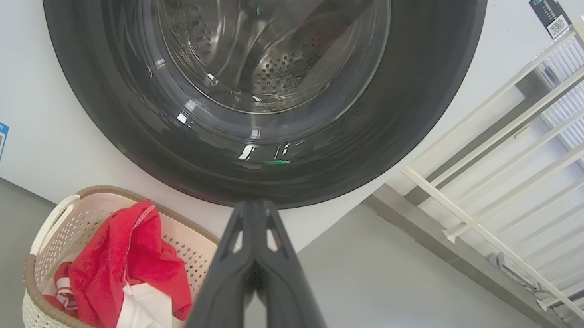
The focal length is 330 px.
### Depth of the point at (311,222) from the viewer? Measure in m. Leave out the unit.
0.548

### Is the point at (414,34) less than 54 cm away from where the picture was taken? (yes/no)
Yes

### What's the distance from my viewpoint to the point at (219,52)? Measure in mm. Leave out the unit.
448

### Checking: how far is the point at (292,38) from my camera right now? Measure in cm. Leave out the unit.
45.1

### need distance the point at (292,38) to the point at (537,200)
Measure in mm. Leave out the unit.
1884

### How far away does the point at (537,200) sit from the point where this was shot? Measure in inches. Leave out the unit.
70.2

